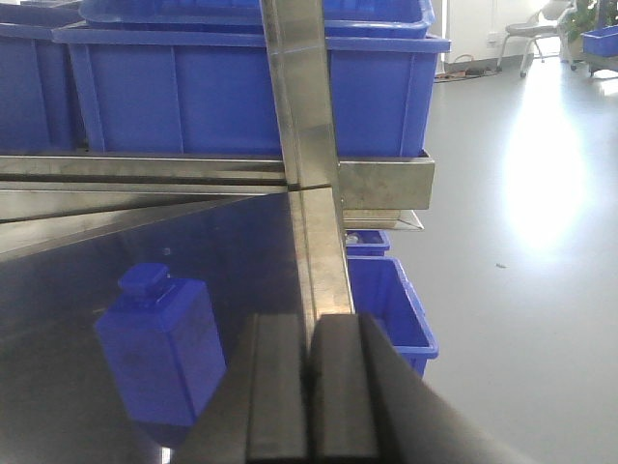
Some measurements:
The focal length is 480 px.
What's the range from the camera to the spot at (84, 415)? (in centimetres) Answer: 29.5 cm.
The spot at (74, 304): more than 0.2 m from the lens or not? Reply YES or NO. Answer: YES.
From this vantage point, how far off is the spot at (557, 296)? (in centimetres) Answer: 149.6 cm.
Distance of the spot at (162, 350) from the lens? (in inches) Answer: 9.9 in.
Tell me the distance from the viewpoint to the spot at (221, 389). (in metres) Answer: 0.089 m.
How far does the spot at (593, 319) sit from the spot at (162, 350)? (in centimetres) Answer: 148.1 cm.
